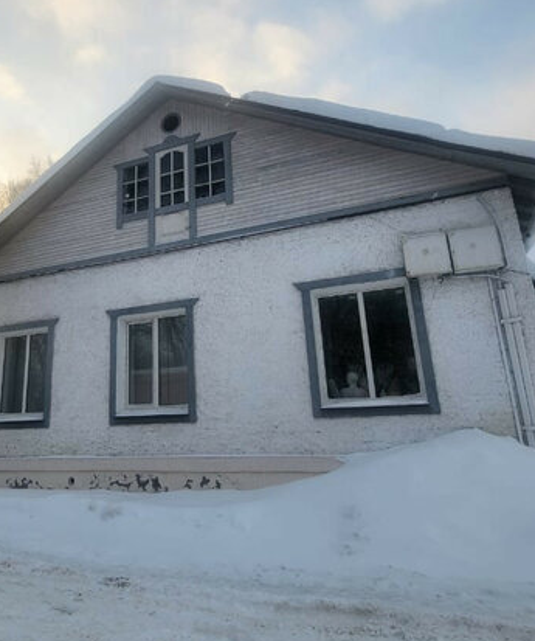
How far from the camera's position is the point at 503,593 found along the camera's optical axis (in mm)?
3818

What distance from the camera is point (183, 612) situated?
10.9ft

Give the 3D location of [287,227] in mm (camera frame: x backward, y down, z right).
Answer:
(-7499, -1530, 278)

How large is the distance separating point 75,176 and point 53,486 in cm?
622

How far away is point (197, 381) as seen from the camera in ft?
23.6

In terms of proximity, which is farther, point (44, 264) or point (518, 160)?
point (44, 264)

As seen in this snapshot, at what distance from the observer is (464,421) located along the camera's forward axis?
6.30m

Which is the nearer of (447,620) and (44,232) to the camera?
(447,620)

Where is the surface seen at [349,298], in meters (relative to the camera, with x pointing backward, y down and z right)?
(-7.17, -0.33, 1.23)

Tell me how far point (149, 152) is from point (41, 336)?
431cm

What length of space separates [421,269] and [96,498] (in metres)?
5.64

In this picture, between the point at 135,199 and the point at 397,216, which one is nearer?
the point at 397,216

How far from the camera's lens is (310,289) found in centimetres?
716

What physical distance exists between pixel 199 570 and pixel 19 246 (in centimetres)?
785

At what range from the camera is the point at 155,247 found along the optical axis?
8.07m

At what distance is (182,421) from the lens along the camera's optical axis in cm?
711

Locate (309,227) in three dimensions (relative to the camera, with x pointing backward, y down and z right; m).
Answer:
(-7.45, -1.51, 0.63)

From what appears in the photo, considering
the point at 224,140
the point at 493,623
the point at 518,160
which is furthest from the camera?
the point at 224,140

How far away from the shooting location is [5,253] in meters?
9.11

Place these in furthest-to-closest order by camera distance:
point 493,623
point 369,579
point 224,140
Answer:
1. point 224,140
2. point 369,579
3. point 493,623

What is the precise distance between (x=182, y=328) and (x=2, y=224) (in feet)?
15.2

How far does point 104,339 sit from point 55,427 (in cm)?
187

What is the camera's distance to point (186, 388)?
7.30 meters
